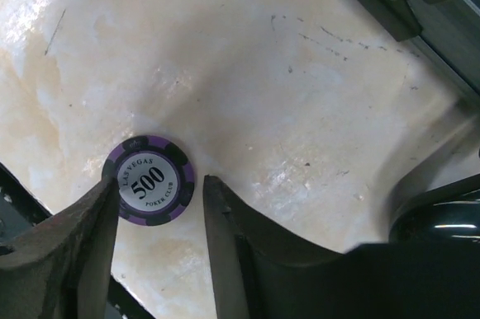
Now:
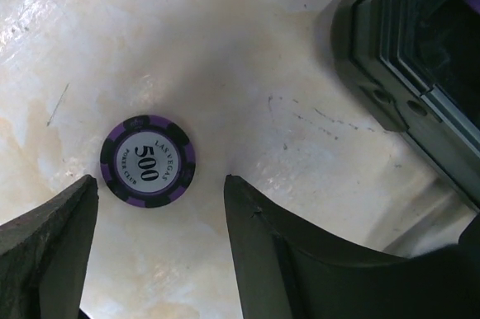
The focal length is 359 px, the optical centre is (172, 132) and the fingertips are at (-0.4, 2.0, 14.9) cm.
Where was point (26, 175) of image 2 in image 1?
[26, 107]
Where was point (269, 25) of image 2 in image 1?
out of view
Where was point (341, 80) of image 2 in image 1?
out of view
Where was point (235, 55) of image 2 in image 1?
out of view
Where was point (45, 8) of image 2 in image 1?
out of view
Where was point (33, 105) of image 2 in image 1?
[30, 34]
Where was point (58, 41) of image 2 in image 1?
out of view
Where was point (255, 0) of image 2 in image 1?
out of view
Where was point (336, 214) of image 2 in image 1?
[347, 143]
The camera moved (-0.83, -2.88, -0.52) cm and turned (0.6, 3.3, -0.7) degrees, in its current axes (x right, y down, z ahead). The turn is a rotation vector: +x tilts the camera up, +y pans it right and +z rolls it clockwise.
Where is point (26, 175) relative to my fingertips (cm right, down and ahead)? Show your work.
Same point in image 1: (26, 107)
Lens distortion: small
With the camera's turn undone = (26, 107) rotated by (-0.6, -3.3, 0.7) degrees = (2, 108)
Disparity in y = 108 - 175 = -67 px
Pixels from centre = 108 - 132 = -24 px
Depth = (focal length * move down - pixels from centre * move ahead) / disparity = (359 * (-2.88) - (-24) * (-0.52)) / (-67) = (-1033.92 - 12.48) / (-67) = -1046.4 / (-67) = 15.6 cm
Right of the camera = (x - centre x) * depth / focal length = (26 - 172) * 15.6 / 359 = -6.3 cm
Down from the camera = (y - centre y) * depth / focal length = (175 - 132) * 15.6 / 359 = 1.9 cm
From the fingertips = (right, down, depth) - fingertips = (-6.3, 1.9, 15.6) - (-0.4, 2.0, 14.9) = (-5.9, -0.1, 0.7) cm
Between the fingers? no
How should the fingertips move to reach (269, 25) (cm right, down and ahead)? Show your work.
Same point in image 1: out of view, so can't triangulate
Estimated depth: about 14.1 cm
Right of the camera = (x - centre x) * depth / focal length = (269 - 172) * 14.1 / 359 = 3.8 cm
Down from the camera = (y - centre y) * depth / focal length = (25 - 132) * 14.1 / 359 = -4.2 cm
From the fingertips = (right, down, depth) - fingertips = (3.8, -4.2, 14.1) - (-0.4, 2.0, 14.9) = (4.2, -6.2, -0.8) cm
Between the fingers? no
